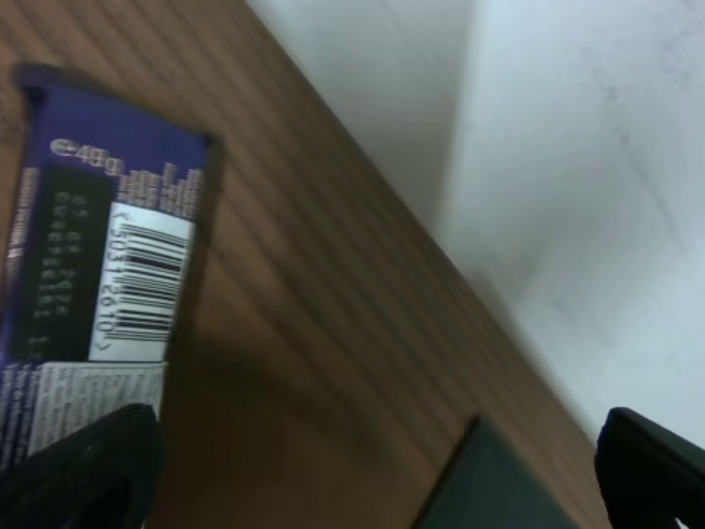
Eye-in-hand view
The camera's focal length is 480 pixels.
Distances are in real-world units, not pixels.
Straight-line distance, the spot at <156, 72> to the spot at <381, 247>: 8 cm.
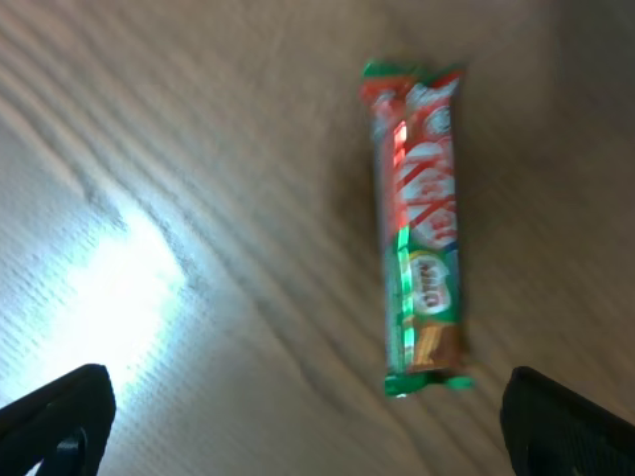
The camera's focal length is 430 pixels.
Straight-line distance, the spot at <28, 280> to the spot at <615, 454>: 22 cm.
